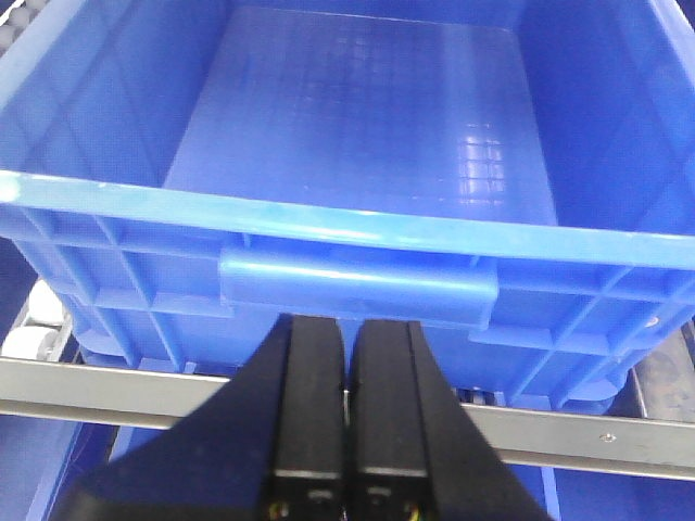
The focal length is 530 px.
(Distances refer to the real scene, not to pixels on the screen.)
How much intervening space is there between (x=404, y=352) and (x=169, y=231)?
0.136m

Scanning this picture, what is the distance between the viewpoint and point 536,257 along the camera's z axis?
191mm

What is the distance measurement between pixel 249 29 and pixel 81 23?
300 millimetres

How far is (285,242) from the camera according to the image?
0.208 metres

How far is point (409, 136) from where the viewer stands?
1.532ft

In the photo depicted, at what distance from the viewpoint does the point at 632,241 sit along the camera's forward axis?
0.642ft

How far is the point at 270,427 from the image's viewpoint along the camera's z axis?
0.080 meters

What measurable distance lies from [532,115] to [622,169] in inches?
7.16

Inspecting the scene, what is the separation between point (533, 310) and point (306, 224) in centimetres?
11.6

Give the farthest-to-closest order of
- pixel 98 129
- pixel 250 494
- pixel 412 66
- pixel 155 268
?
1. pixel 412 66
2. pixel 98 129
3. pixel 155 268
4. pixel 250 494

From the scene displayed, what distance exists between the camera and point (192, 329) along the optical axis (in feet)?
0.927

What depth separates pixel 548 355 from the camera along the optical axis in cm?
26.1

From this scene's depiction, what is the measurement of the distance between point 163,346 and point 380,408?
24.2 cm

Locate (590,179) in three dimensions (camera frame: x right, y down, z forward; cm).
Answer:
(17.1, -3.8, 36.1)

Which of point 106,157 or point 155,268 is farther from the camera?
point 106,157

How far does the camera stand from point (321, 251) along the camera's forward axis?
20.7 centimetres

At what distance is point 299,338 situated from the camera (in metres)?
0.110

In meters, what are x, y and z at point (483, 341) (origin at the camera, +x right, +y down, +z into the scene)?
(0.071, 0.050, 0.255)

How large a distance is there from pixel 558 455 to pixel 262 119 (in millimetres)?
341

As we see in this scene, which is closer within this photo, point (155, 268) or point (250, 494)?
point (250, 494)

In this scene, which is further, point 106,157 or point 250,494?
point 106,157

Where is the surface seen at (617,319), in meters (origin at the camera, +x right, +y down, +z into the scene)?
(0.127, 0.038, 0.242)

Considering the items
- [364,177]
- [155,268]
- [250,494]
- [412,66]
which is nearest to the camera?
[250,494]
